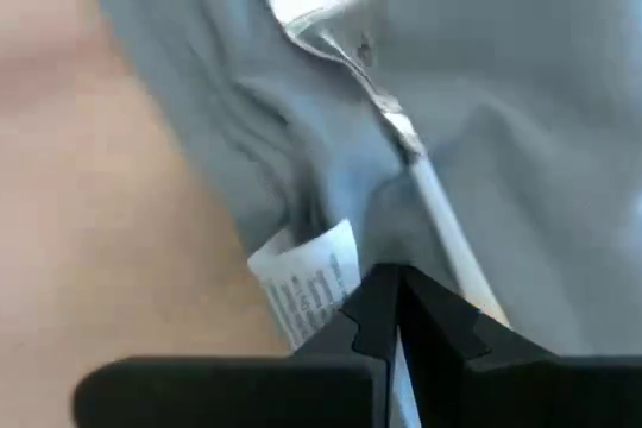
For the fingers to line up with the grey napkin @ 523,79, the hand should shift 4 centimeters right.
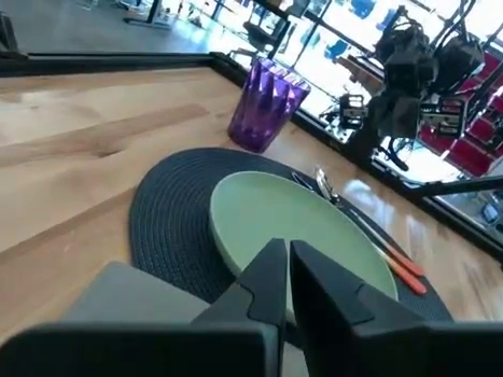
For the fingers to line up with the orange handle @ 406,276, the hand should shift 17 centimeters right.
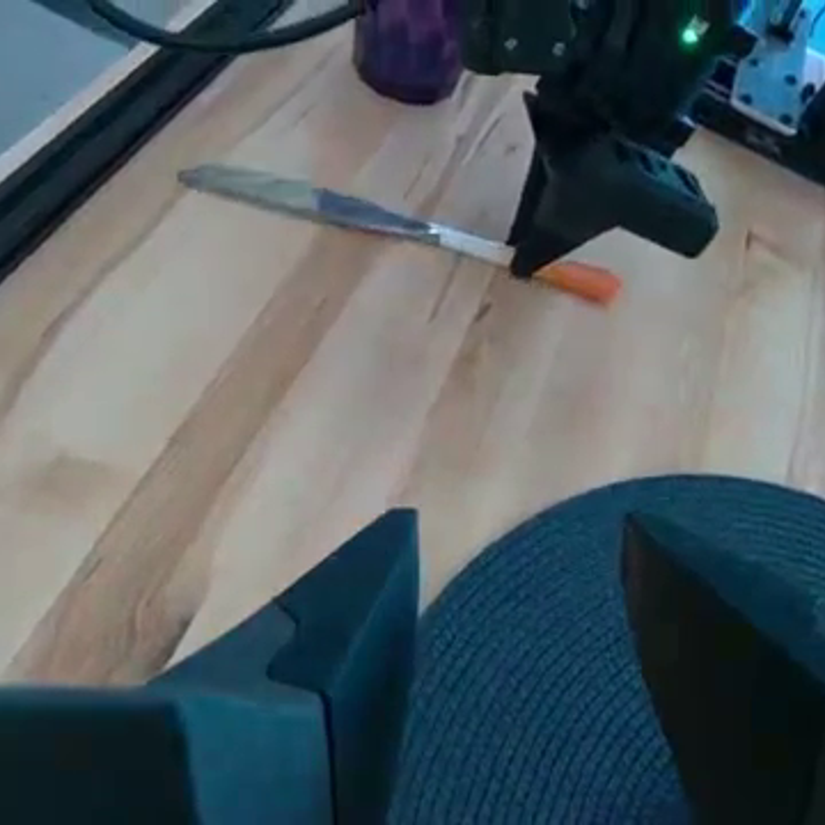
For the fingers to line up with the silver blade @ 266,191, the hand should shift 11 centimeters left.
